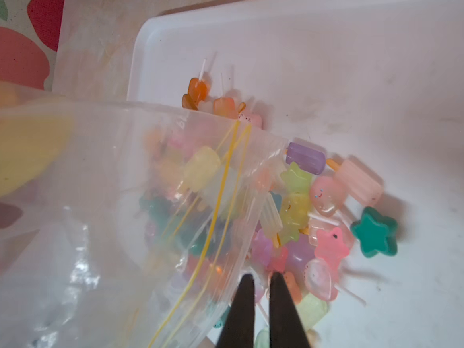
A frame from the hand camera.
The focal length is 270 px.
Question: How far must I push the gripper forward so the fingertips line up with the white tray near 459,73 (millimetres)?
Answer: 66 millimetres

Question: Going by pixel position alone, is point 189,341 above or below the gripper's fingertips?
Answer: below

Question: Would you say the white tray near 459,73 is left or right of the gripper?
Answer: right

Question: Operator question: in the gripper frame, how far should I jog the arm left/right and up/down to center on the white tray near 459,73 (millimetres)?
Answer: 96 millimetres right, then 56 millimetres up

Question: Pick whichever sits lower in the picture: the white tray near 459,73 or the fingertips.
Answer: the fingertips

